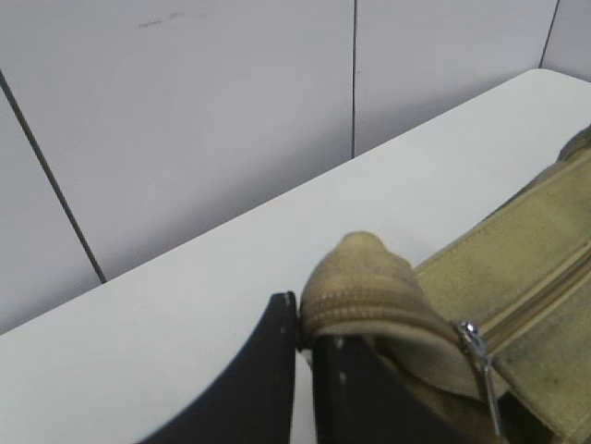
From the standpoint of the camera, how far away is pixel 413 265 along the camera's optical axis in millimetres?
461

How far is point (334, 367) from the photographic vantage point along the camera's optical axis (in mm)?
82

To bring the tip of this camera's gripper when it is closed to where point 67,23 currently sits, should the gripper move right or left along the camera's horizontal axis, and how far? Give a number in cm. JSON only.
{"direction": "left", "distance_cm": 19.0}

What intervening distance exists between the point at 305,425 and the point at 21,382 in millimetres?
249

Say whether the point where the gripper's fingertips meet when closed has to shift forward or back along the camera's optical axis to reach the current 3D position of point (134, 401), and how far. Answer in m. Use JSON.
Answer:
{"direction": "forward", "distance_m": 0.254}

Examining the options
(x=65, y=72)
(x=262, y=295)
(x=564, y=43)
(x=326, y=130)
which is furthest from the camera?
(x=564, y=43)

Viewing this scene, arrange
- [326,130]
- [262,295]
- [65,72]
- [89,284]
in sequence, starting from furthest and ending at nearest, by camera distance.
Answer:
[326,130], [89,284], [262,295], [65,72]

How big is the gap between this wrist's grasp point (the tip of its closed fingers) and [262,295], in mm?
334

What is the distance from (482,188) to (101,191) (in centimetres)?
42.8

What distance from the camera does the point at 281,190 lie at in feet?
2.022

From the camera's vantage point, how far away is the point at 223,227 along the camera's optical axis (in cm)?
52.9

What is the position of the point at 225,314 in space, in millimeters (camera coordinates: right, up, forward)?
(-66, -103, 433)

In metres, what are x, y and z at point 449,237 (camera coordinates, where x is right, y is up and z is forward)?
(0.164, -0.032, 0.487)

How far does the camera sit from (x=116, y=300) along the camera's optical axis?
1.503 feet

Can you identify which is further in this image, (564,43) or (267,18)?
(564,43)

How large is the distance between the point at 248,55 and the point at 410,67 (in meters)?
0.261

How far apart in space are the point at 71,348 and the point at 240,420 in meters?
0.415

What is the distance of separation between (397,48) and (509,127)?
0.192m

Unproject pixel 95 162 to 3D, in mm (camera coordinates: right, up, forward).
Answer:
(-196, 44, 448)

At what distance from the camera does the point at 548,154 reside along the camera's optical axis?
58.4 centimetres

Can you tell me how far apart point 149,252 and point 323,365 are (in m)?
0.484

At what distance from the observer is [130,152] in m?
0.464

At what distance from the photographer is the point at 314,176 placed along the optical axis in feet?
2.108

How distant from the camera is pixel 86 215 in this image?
468mm

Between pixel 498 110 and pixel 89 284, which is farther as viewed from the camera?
pixel 498 110

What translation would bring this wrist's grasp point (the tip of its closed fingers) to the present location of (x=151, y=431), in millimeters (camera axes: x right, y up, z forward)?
(-114, -142, 235)

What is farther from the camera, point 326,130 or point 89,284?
point 326,130
